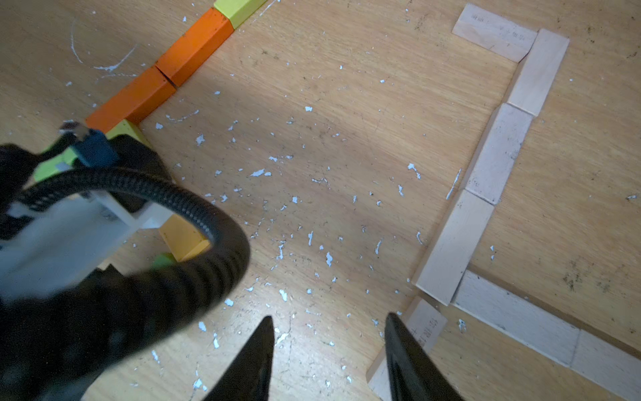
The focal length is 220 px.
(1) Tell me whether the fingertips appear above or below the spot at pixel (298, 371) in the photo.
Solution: Above.
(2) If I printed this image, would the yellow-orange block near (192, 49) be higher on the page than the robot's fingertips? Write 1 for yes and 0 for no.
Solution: 1.
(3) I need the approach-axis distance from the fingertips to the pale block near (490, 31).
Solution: About 21.5 cm.
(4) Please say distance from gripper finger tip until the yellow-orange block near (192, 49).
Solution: About 28.7 cm.
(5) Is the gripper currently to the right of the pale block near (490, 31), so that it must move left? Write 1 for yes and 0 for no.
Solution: 0
